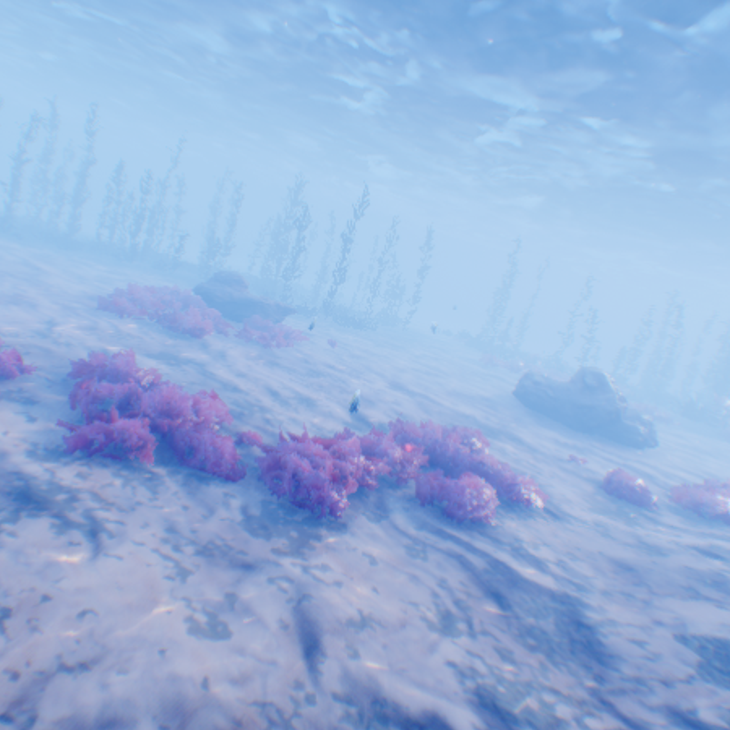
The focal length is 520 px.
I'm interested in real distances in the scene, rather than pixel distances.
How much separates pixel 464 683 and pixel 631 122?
24.2m

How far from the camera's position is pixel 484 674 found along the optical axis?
17.5 feet

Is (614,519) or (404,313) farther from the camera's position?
(404,313)

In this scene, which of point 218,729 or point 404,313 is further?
point 404,313

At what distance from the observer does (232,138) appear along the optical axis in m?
50.7

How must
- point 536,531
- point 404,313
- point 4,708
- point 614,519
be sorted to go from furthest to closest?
point 404,313
point 614,519
point 536,531
point 4,708

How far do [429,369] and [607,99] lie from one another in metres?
13.2

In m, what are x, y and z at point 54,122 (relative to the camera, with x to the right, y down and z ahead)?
(-20.47, -16.02, 32.21)

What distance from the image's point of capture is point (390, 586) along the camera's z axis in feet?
20.5

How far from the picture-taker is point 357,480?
8530mm

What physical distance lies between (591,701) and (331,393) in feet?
31.7

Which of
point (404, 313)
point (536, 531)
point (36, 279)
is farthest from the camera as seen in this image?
point (404, 313)

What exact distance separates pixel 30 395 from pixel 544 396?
56.0ft

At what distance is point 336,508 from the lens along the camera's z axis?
293 inches

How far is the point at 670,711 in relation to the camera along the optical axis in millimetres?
5239

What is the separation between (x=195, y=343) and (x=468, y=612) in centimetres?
1149

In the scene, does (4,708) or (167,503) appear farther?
(167,503)

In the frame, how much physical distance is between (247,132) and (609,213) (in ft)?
104

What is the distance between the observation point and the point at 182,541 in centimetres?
588

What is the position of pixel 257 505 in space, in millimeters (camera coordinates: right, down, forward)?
(-1461, 1852, 7131)

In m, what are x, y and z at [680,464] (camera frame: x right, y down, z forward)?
(10.37, 3.19, 17.84)

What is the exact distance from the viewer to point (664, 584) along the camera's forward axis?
7.80 metres

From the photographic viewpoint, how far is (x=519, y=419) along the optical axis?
18056 millimetres
